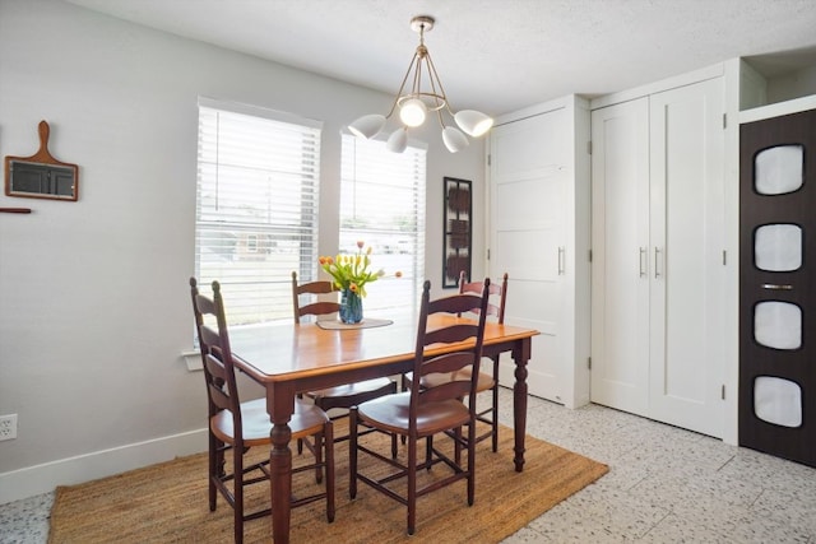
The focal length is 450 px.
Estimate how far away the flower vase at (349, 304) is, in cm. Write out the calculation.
Opposite edges: (349, 288), (350, 324)
True size ≈ 20.5 cm
Apparent size = √((350 - 349)² + (324 - 288)²) = 36 px
Depth = focal length · true size / apparent size = 450 · 20.5 / 36 = 256.2 cm
